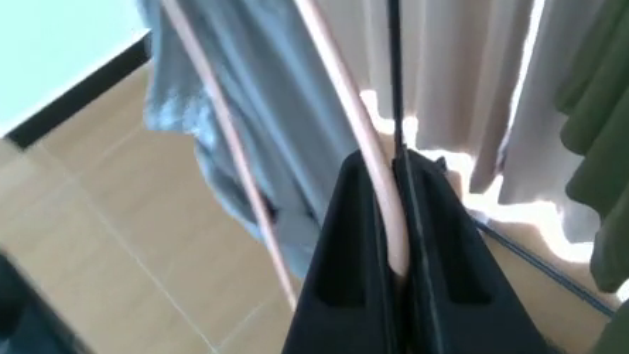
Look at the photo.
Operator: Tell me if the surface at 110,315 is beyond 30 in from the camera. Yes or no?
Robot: Yes
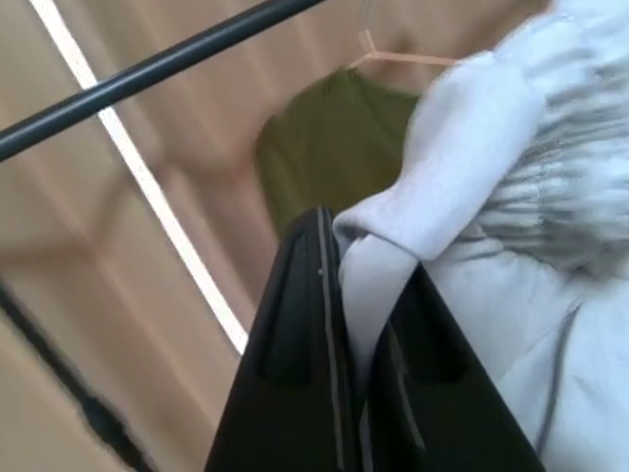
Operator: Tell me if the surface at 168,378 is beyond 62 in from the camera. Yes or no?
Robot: No
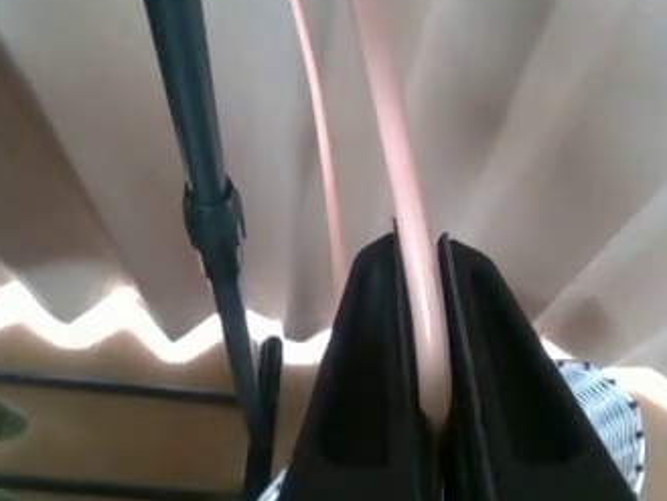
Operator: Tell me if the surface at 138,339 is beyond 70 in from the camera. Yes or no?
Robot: No
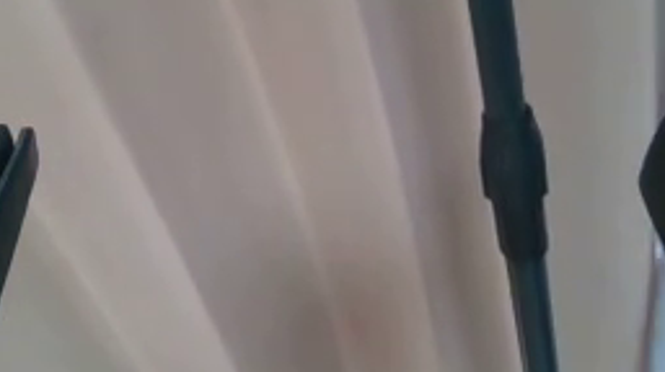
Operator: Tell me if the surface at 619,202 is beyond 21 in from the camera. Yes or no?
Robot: Yes
